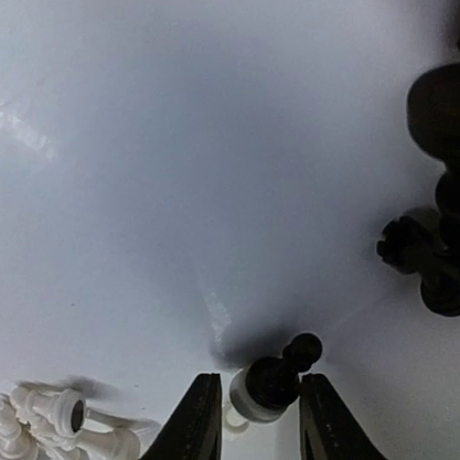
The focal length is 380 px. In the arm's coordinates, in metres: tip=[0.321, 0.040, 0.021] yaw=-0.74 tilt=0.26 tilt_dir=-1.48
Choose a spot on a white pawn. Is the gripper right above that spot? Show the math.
White pawn: pixel (12, 444)
Going straight down, the gripper lands at: (261, 392)
Gap right in the picture ≈ -0.095 m
Gap up in the picture ≈ -0.034 m
Picture right, in the arm's axes = (cos(yaw), sin(yaw)) = (cos(-0.74), sin(-0.74)) = (0.738, -0.674)
Picture up, in the arm's axes = (-sin(yaw), cos(yaw)) = (0.674, 0.738)
Move = gap right · picture right + gap up · picture up = -0.095 · (0.738, -0.674) + (-0.034) · (0.674, 0.738) = (-0.093, 0.039) m
New position = tip + move = (0.321, 0.040) + (-0.093, 0.039) = (0.228, 0.079) m
Distance to move = √((-0.093)² + 0.039²) = 0.101 m
Lined up (within 0.02 m)? 0.101 ≥ 0.02, so no
